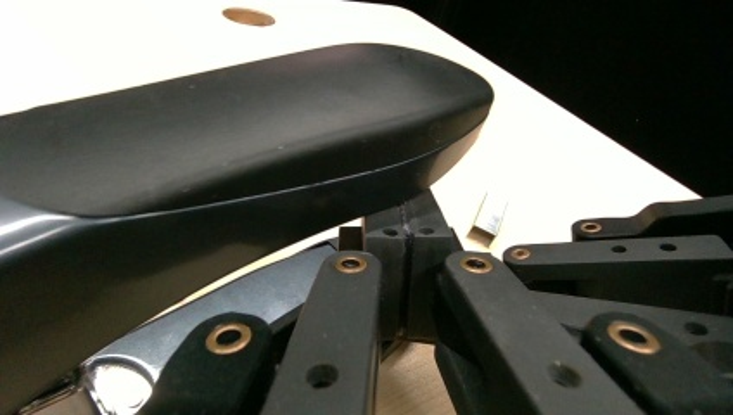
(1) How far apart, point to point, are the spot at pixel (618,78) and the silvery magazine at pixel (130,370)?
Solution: Approx. 38.3 in.
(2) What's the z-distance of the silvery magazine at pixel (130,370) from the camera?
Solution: Approx. 3.6 in.
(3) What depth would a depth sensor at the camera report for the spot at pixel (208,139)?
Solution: Approx. 2.7 in.
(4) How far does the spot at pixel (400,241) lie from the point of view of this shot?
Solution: Approx. 3.2 in.
